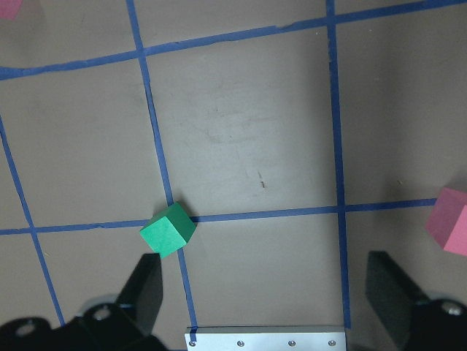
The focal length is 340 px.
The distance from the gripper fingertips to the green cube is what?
about 31.0cm
